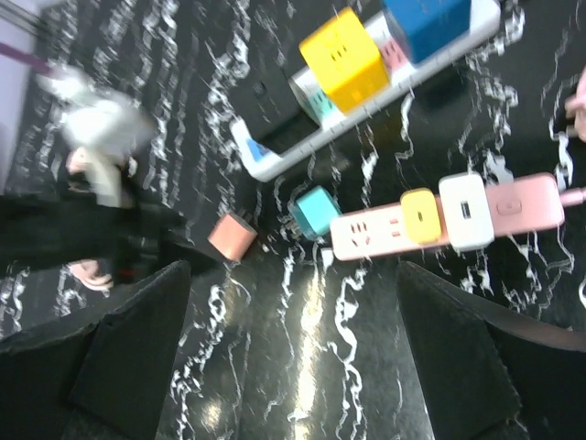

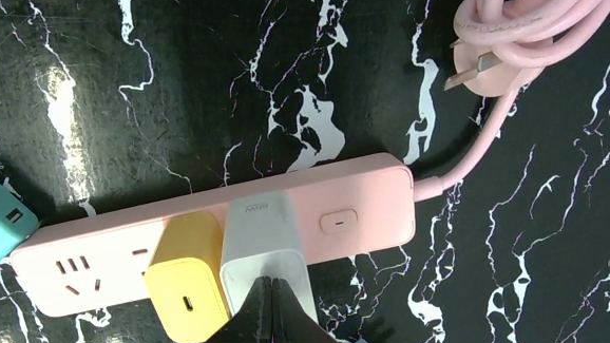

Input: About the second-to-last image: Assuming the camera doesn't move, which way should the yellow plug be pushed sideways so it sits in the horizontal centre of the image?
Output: left
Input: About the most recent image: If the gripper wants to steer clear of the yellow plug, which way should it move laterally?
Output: right
